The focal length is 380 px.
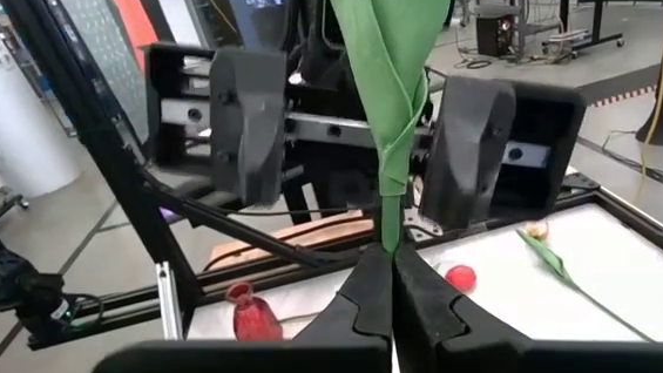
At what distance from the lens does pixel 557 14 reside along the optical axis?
475.4 centimetres

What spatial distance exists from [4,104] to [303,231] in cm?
428.9

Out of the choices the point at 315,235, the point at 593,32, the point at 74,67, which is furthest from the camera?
the point at 593,32

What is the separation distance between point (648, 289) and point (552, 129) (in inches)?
18.65

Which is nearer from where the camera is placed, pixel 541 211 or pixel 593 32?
pixel 541 211

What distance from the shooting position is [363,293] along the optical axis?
72 mm

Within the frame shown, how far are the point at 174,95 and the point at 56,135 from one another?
4.862m

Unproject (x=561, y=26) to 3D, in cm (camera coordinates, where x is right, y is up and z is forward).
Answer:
(286.2, 199.4, 457.9)

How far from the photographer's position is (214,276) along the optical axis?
0.687 meters

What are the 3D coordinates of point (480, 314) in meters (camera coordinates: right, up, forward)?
(0.026, -0.022, 0.064)

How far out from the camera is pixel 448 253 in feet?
2.034

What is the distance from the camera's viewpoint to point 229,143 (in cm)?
15.8

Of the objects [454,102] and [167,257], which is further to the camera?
[167,257]

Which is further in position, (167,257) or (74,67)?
(167,257)

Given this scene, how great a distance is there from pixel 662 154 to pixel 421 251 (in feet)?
8.281

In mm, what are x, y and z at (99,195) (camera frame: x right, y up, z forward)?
(-2265, -90, 3802)

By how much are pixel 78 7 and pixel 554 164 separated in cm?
462.9

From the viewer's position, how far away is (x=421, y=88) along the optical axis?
0.310 feet

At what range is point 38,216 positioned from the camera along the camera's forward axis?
3.665 m

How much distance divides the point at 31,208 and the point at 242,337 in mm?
4455

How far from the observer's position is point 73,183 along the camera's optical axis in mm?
4308

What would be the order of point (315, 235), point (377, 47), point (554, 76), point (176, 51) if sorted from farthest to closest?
point (554, 76), point (315, 235), point (176, 51), point (377, 47)

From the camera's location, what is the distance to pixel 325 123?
0.166 metres
